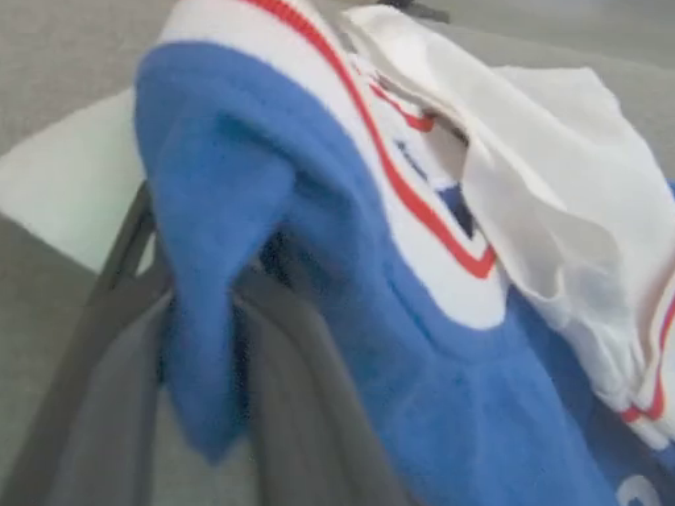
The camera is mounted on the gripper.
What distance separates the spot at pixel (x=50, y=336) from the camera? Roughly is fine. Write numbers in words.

Seventeen centimetres.

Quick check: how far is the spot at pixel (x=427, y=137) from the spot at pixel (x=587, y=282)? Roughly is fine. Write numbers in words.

Five centimetres.

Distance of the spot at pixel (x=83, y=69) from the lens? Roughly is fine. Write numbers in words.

Twenty-two centimetres.

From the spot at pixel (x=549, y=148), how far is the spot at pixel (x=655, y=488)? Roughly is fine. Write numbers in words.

Ten centimetres.

